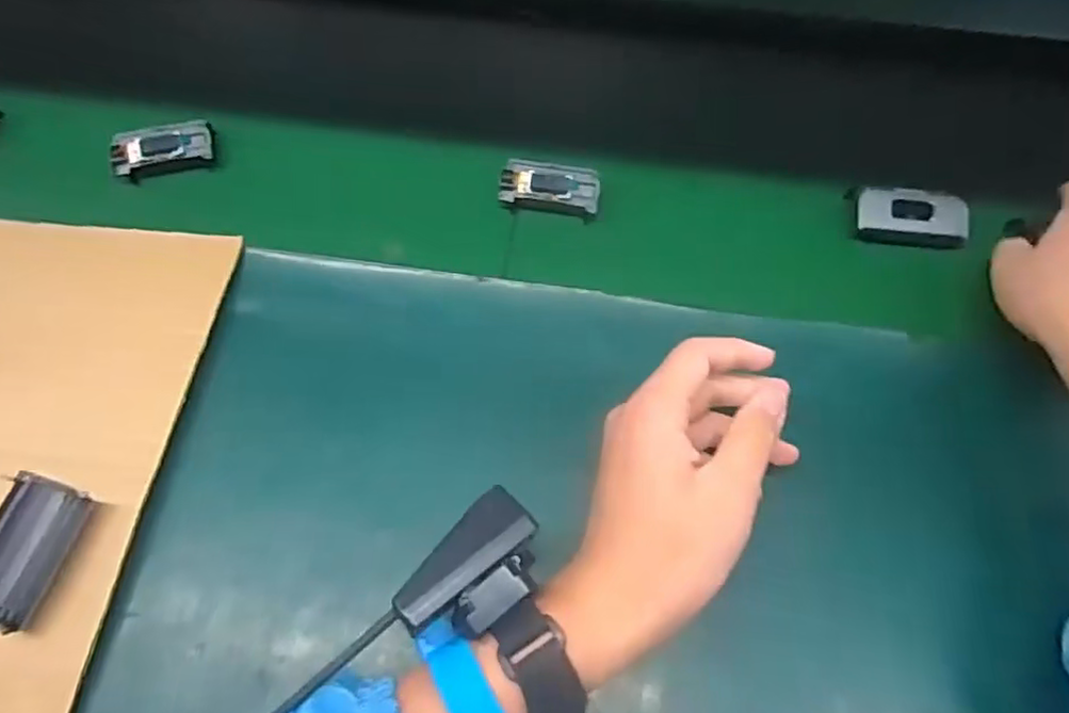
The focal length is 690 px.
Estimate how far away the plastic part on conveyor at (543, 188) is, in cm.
49.8
